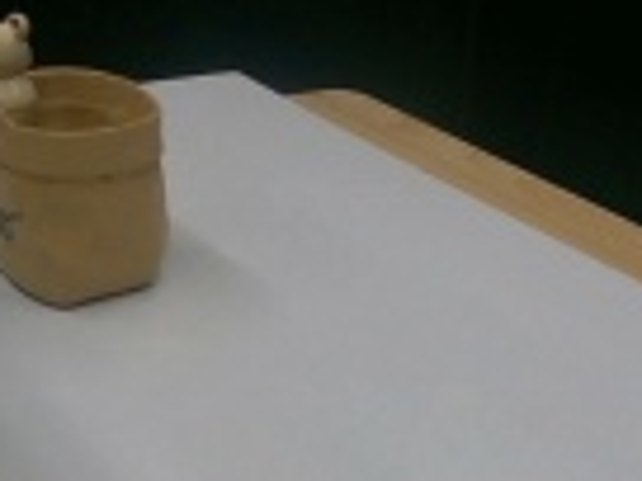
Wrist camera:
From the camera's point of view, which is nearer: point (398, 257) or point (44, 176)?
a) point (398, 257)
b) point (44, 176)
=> b)
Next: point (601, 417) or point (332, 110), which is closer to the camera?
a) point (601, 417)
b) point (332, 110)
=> a)
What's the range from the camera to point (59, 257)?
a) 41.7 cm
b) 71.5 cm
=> a)
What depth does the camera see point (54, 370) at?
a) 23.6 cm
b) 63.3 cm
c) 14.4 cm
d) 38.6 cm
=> d)
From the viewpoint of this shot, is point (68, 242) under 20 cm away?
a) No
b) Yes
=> a)
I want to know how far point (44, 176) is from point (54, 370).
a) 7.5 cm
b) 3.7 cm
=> a)
